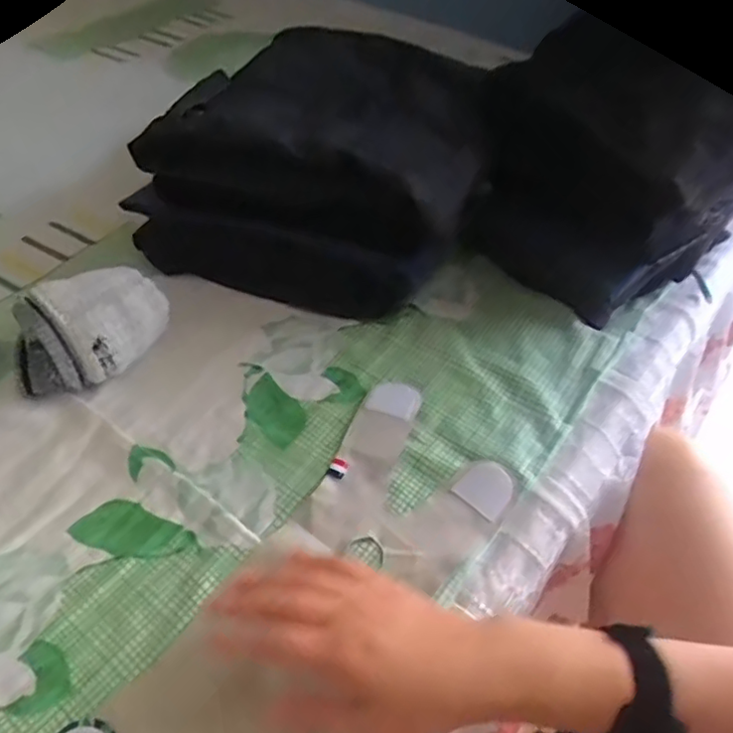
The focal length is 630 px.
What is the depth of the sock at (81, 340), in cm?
54.4
